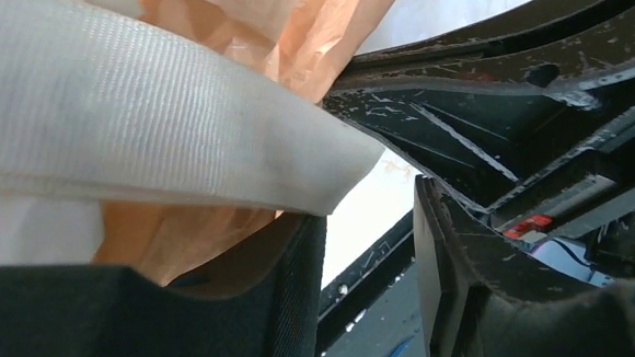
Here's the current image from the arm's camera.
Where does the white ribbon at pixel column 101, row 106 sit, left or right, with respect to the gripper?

left

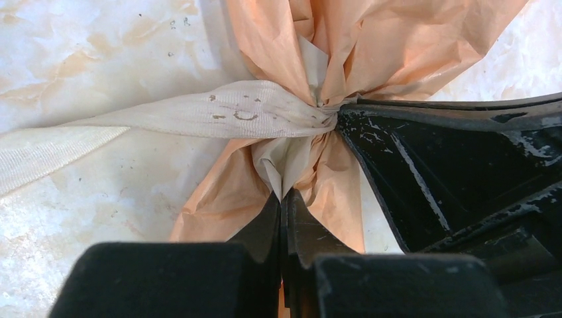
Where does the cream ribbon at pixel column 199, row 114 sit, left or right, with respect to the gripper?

left

